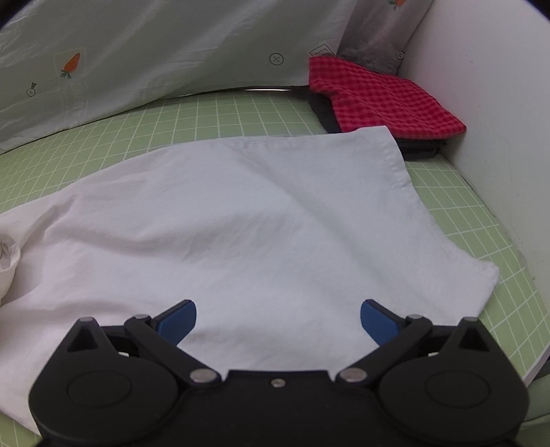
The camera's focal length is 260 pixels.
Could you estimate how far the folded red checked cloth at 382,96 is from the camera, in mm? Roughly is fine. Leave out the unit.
393
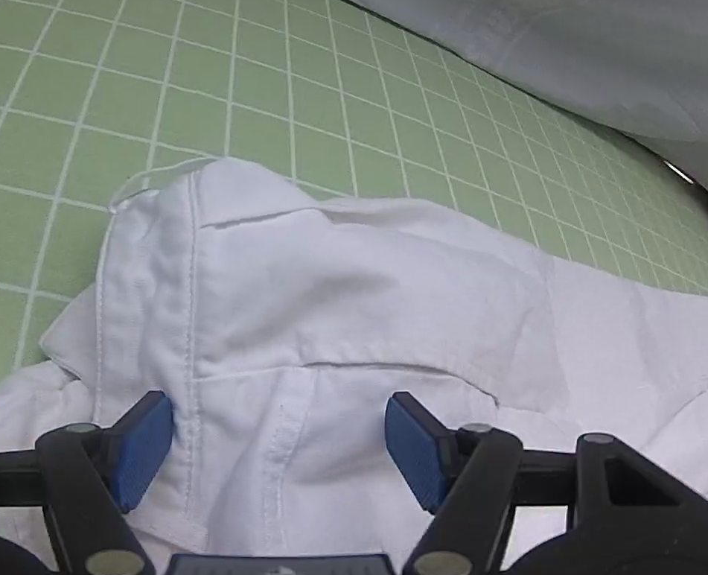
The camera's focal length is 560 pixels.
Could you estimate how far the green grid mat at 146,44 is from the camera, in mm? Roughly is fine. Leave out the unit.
279
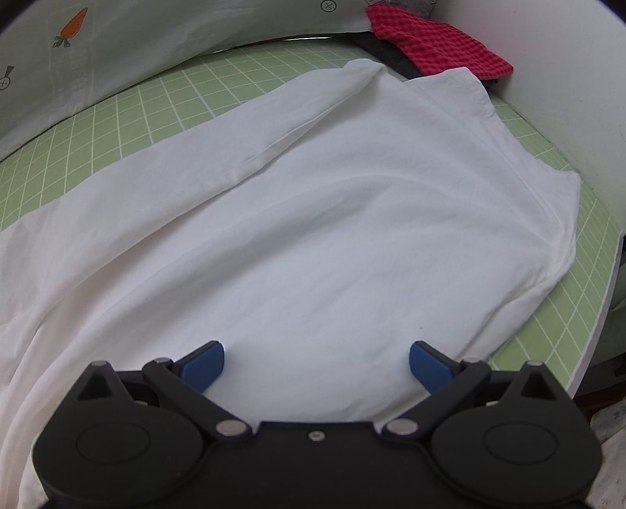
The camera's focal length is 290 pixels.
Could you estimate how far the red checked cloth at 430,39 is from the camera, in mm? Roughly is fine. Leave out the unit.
389
